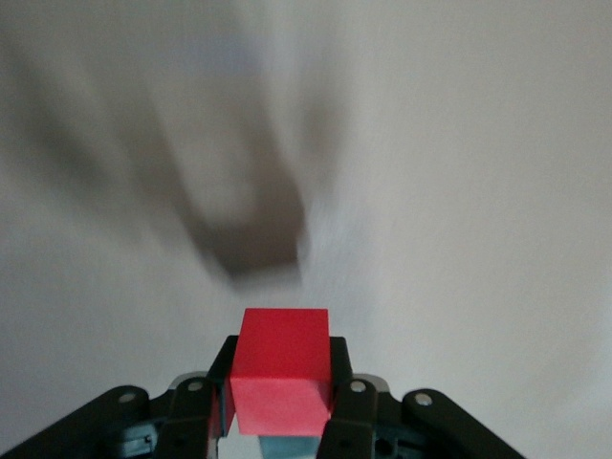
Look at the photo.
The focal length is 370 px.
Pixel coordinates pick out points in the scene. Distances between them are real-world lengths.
<question>Can you estimate how far pixel (464, 397) is from pixel (276, 418)? Tell me briefly.</question>
<answer>Just about 204 millimeters.</answer>
<question>Tell me: pixel (207, 209) or pixel (276, 418), which is nearer the camera? Answer in a sentence.</question>
<answer>Pixel (276, 418) is closest.</answer>
<question>Okay, pixel (275, 354) versus pixel (217, 226): which one's closer to the camera? Answer in a sentence.</question>
<answer>Pixel (275, 354) sits closer.</answer>
<question>Ranking pixel (464, 397) and pixel (481, 52) by distance from the camera, which comes out farther? Tell me briefly.</question>
<answer>Farther: pixel (464, 397)</answer>
<question>Find the real distance, not the image one, between pixel (123, 197) and pixel (481, 52). Tell me briefly.</question>
<answer>Around 161 millimeters.</answer>
<question>how far is pixel (207, 209) from pixel (275, 354) in real life
Tell me briefly.</question>
<answer>75 millimeters or so.</answer>
<question>Need depth of pixel (123, 197) from the camera. Answer in a sentence.</question>
<answer>It's 160 millimeters away.</answer>
